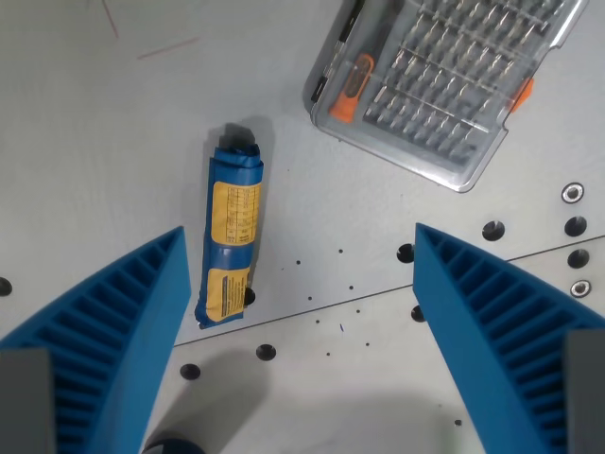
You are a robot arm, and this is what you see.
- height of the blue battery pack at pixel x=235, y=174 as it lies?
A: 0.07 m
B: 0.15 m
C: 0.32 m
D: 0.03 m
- D
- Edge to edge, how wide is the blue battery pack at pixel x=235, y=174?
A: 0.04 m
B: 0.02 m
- A
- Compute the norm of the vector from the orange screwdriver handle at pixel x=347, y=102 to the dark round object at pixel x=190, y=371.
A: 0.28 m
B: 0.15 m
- A
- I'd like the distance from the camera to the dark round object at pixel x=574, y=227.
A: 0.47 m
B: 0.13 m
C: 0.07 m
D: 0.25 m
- A
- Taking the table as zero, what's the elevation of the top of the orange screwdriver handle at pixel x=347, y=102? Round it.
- 0.02 m.
